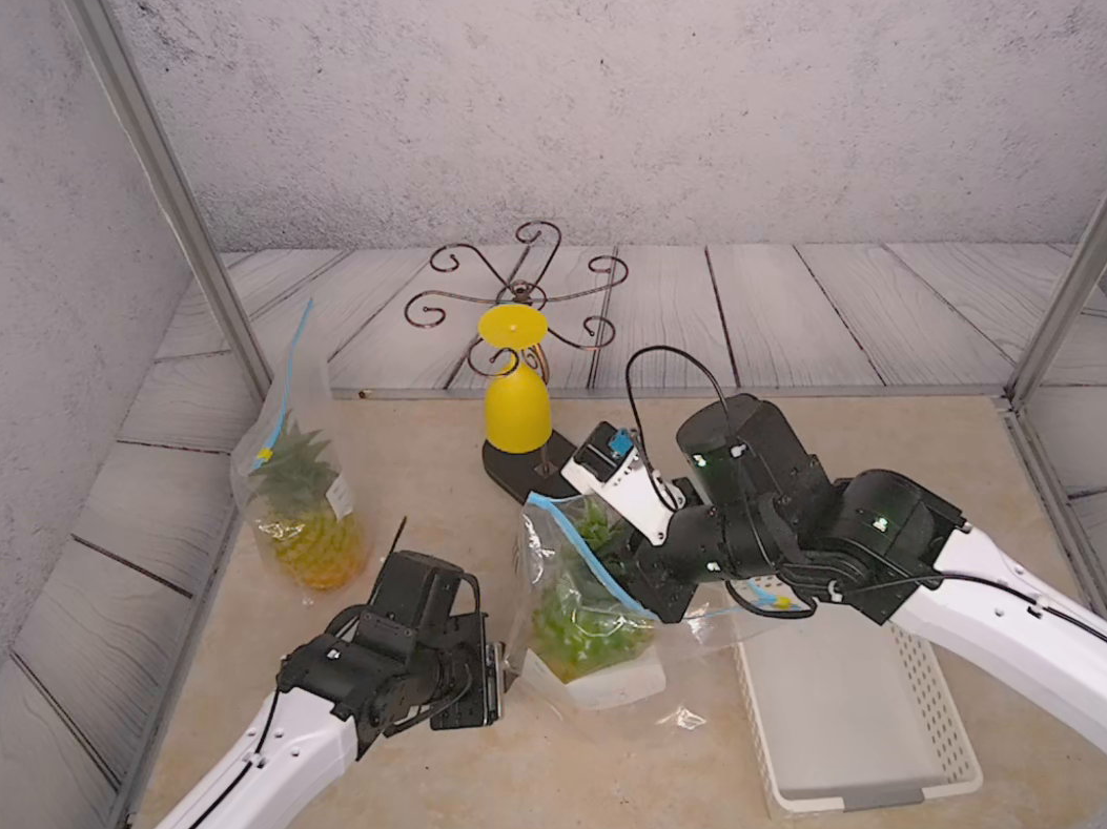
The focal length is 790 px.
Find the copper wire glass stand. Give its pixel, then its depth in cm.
(525, 463), 111.8 cm
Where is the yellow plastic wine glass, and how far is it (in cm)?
(517, 400), 89.7 cm
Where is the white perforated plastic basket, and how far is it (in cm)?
(841, 717), 87.8 cm
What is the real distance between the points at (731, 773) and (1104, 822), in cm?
40.3
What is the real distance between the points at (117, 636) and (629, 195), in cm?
79.9
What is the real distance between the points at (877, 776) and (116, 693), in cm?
84.6
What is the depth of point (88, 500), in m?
0.838
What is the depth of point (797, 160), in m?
0.990
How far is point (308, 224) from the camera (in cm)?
104.9
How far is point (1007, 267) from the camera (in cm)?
111.2
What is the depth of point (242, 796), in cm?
48.0
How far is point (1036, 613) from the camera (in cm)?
44.4
